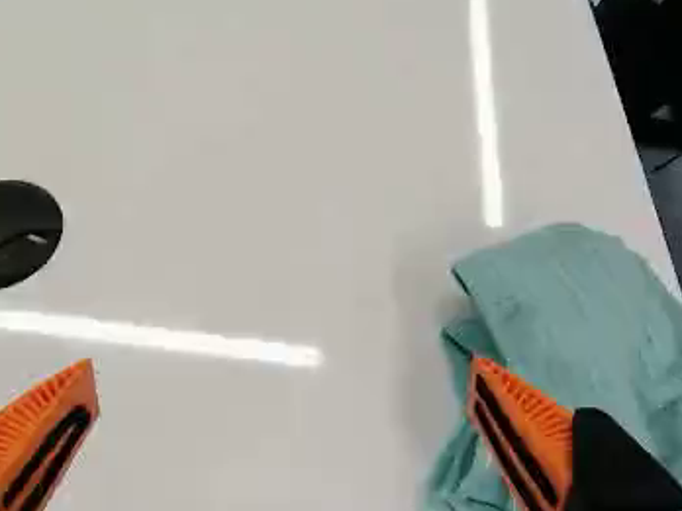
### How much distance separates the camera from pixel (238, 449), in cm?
Roughly 27.6 cm

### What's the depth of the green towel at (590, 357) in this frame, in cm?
Roughly 25.7 cm

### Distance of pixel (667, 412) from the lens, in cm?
Roughly 26.0 cm

